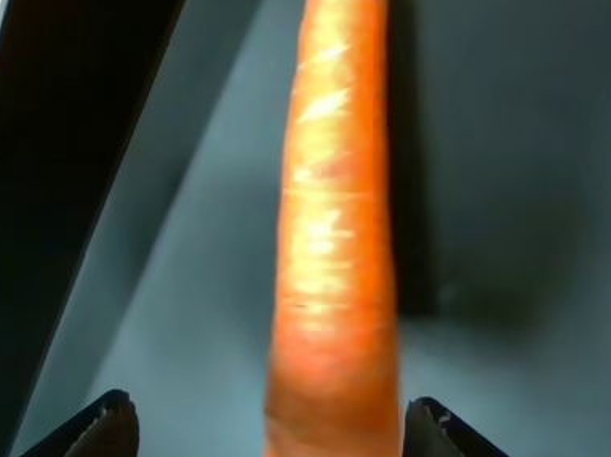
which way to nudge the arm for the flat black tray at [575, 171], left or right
Right
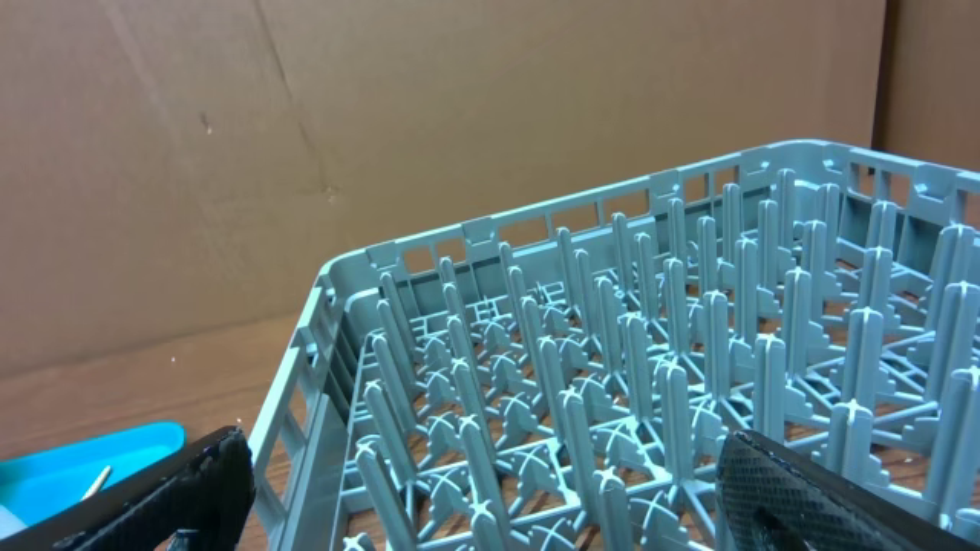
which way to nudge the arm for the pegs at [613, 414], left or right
Right
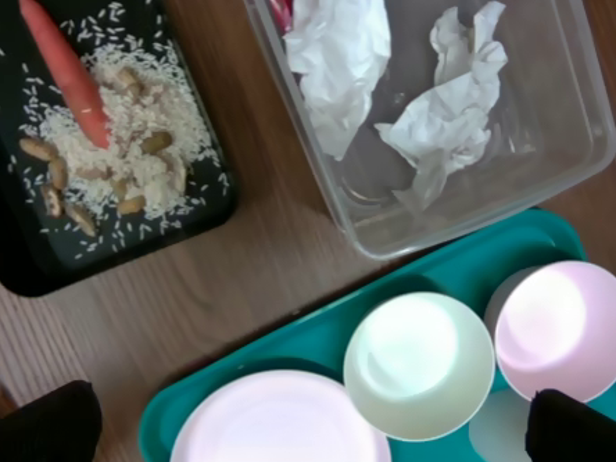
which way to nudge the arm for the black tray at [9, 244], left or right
Left
